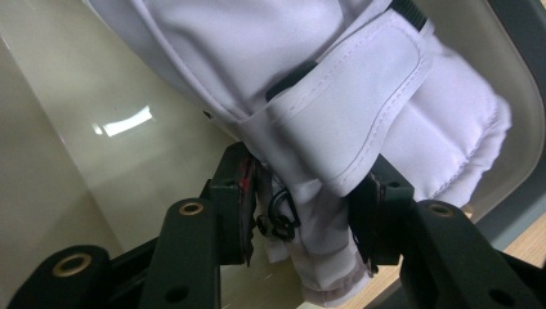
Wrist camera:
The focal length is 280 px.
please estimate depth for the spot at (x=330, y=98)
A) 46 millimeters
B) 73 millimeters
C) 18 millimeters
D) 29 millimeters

B) 73 millimeters

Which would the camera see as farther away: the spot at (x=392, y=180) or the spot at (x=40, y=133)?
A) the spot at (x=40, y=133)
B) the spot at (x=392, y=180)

A) the spot at (x=40, y=133)

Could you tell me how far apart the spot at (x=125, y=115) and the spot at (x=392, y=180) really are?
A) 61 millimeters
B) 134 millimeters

B) 134 millimeters

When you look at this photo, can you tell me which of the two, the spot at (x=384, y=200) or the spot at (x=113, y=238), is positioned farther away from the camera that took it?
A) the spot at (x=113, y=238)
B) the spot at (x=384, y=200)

A) the spot at (x=113, y=238)

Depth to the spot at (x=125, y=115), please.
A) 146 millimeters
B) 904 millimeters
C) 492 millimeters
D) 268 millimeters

A) 146 millimeters

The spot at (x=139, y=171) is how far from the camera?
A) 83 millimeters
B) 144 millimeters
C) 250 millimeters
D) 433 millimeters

B) 144 millimeters

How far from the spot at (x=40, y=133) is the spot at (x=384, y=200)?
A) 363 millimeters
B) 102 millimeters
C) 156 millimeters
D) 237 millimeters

C) 156 millimeters

